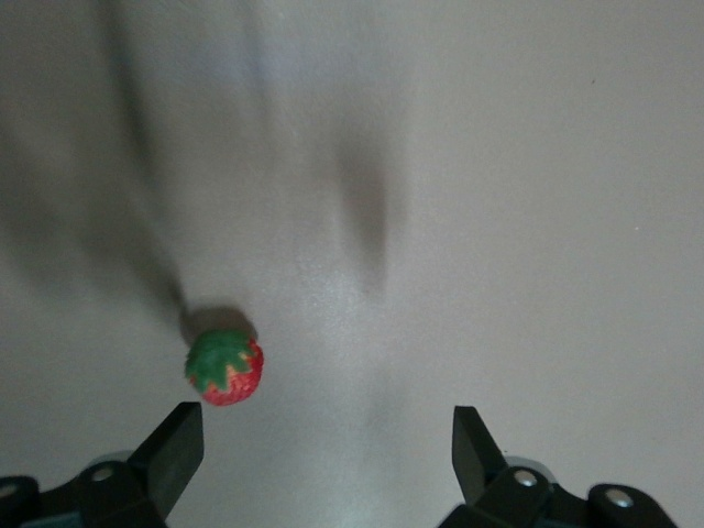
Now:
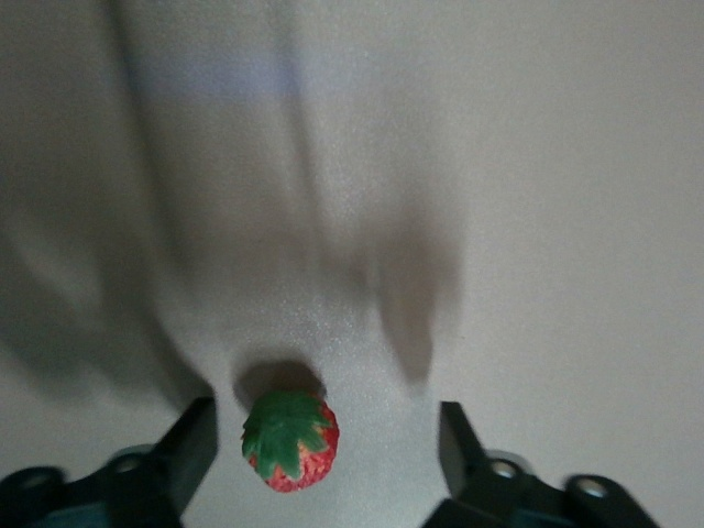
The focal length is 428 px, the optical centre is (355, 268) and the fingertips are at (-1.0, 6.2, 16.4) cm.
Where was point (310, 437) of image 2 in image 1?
[236, 361]
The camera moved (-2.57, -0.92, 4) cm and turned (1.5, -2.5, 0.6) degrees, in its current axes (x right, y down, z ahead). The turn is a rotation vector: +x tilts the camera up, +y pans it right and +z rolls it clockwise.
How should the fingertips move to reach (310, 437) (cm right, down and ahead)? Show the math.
Same point in image 1: (236, 361)
Lens distortion: small
Corrected for the turn = (236, 361) rotated by (-1.5, 2.5, -0.6) degrees = (256, 373)
Disparity in y = 373 - 437 = -64 px
Pixels from centre = 373 - 268 = 105 px
Depth = (focal length * move down - pixels from centre * move ahead) / disparity = (428 * (-0.92) - 105 * 4) / (-64) = (-393.76 - 420) / (-64) = -813.76 / (-64) = 12.7 cm
Right of the camera = (x - centre x) * depth / focal length = (310 - 355) * 12.7 / 428 = -1.3 cm
Down from the camera = (y - centre y) * depth / focal length = (437 - 268) * 12.7 / 428 = 5.0 cm
From the fingertips = (right, down, depth) - fingertips = (-1.3, 5.0, 12.7) - (-1.0, 6.2, 16.4) = (-0.3, -1.2, -3.7) cm
Would the fingertips close on that exact spot? maybe
